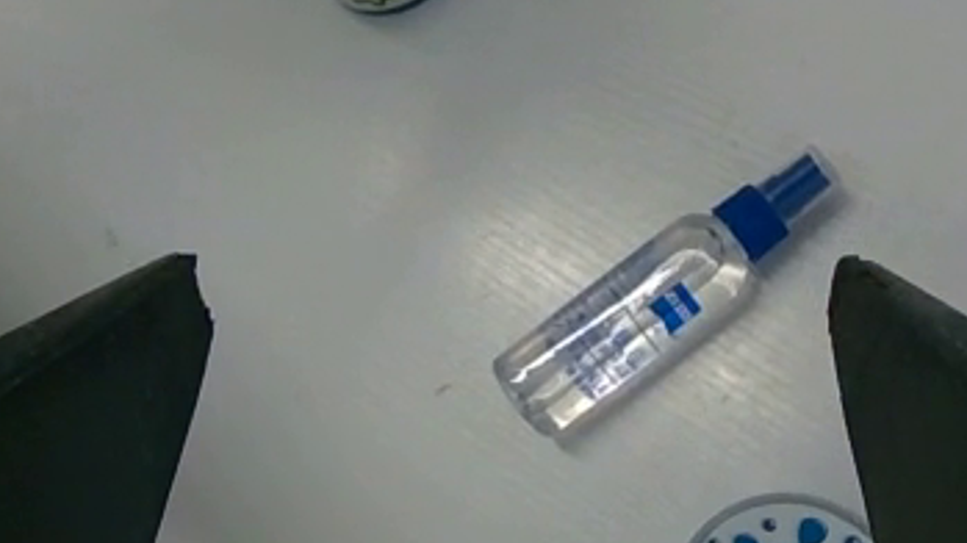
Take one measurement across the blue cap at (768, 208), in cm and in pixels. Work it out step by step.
Physical size ≈ 3.8 cm
Endpoints: (735, 235), (824, 164)
Size in pixels = √((824 - 735)² + (235 - 164)²) = 114 px
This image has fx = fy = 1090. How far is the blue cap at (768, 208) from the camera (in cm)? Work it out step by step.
Depth = focal length × physical size / size in pixels = 1090 × 3.8 / 114 = 36.3 cm
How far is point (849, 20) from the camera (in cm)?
39.4
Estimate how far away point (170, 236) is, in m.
0.441
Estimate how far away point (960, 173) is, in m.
0.365
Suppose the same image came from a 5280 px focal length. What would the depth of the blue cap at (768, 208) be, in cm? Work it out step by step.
Depth = focal length × physical size / size in pixels = 5280 × 3.8 / 114 = 176.0 cm
